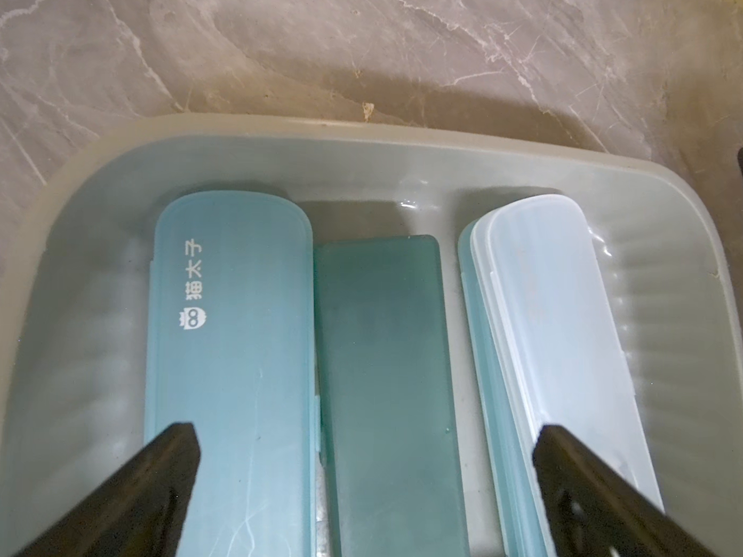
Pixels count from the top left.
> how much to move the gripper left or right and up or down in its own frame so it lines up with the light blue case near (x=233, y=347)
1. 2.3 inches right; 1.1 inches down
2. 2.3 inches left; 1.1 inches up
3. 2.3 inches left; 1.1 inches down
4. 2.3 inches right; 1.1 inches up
3. 2.3 inches left; 1.1 inches down
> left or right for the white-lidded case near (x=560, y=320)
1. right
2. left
1. right
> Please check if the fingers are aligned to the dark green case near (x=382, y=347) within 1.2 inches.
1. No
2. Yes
1. No
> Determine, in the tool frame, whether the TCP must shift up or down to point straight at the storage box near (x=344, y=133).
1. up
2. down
1. up
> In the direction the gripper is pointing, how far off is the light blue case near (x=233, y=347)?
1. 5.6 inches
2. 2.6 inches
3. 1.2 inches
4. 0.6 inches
2. 2.6 inches
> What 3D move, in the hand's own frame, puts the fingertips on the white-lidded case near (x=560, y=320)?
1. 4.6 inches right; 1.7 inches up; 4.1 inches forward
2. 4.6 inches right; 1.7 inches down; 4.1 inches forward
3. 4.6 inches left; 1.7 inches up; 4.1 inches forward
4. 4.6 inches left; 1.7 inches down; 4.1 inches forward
2. 4.6 inches right; 1.7 inches down; 4.1 inches forward
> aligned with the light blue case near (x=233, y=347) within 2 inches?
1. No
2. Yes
1. No
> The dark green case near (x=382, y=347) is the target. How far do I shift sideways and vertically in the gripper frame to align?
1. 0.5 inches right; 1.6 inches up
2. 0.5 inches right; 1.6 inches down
2. 0.5 inches right; 1.6 inches down
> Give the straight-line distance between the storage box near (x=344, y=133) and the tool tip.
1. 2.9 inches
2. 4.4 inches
2. 4.4 inches
